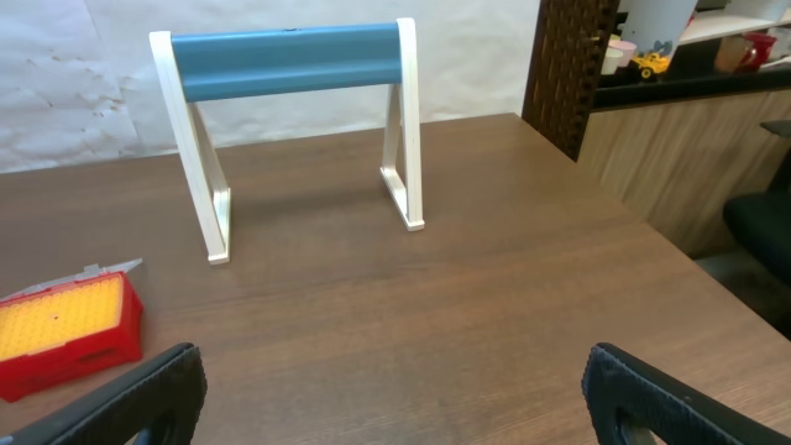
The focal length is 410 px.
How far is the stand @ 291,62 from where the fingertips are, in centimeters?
44.8

